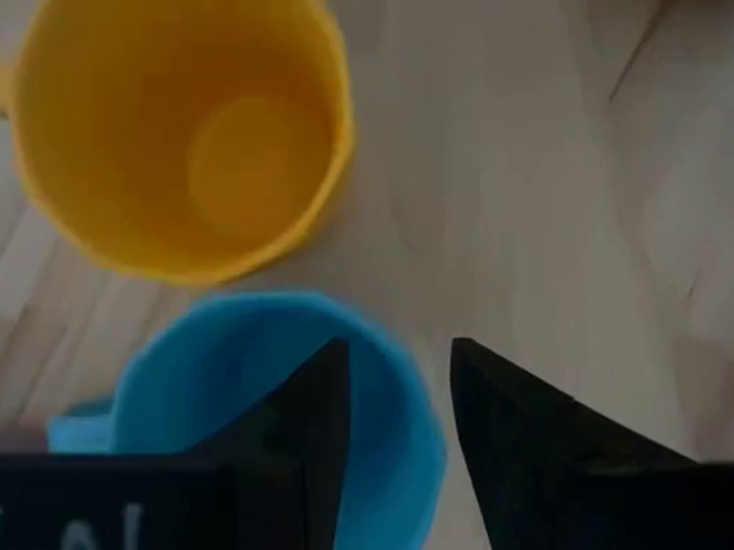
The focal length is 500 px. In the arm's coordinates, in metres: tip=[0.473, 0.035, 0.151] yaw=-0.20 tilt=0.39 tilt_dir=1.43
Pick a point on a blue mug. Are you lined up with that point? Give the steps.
Blue mug: at (152, 407)
Where the gripper would land: (395, 333)
Gap right in the image ≈ -0.065 m
Gap up in the image ≈ -0.013 m
Image right, in the arm's axes = (cos(yaw), sin(yaw)) = (cos(-0.20), sin(-0.20)) = (0.980, -0.199)
Image up, in the arm's axes = (-sin(yaw), cos(yaw)) = (0.199, 0.980)
Move = gap right · image right + gap up · image up = -0.065 · (0.980, -0.199) + (-0.013) · (0.199, 0.980) = (-0.066, 0.000) m
Goal = tip + move = (0.473, 0.035) + (-0.066, 0.000) = (0.407, 0.035) m
Distance to move = √((-0.066)² + 0.000²) = 0.066 m
Lined up (within 0.02 m)? 0.066 ≥ 0.02, so no
